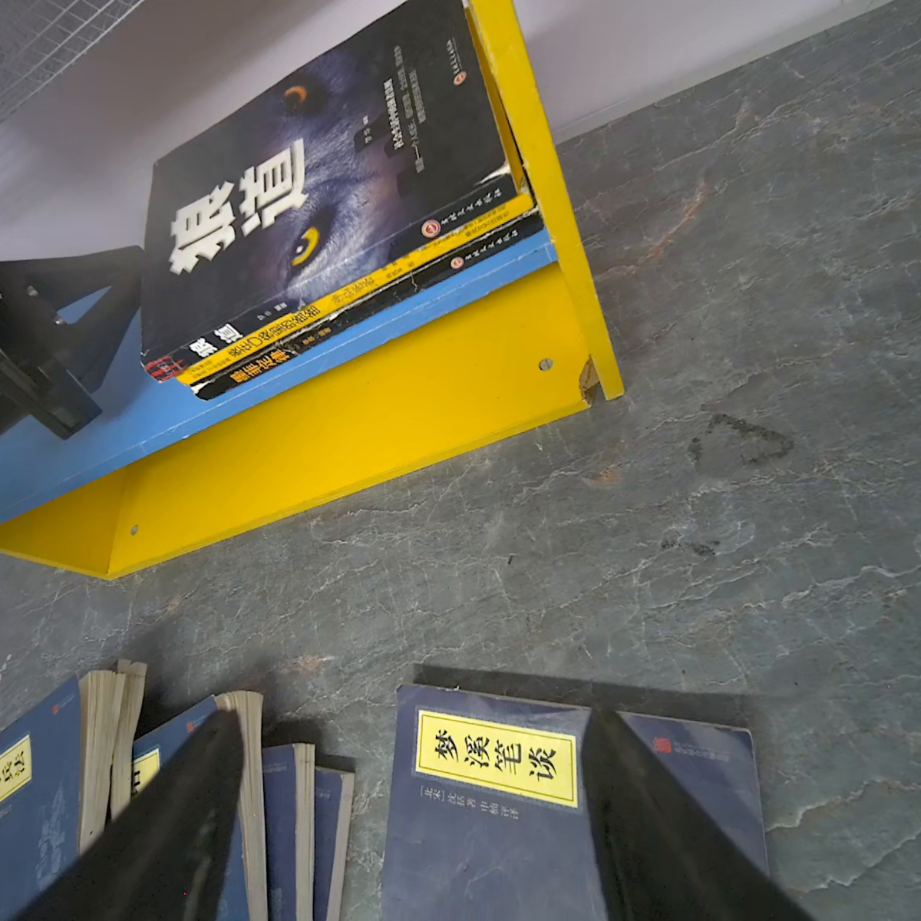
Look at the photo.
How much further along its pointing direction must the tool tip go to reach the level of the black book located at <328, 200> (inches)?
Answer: 8.5 in
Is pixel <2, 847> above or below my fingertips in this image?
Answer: Below
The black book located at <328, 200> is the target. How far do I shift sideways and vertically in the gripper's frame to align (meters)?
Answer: Left by 0.037 m, up by 0.073 m
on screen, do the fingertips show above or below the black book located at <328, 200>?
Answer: Below
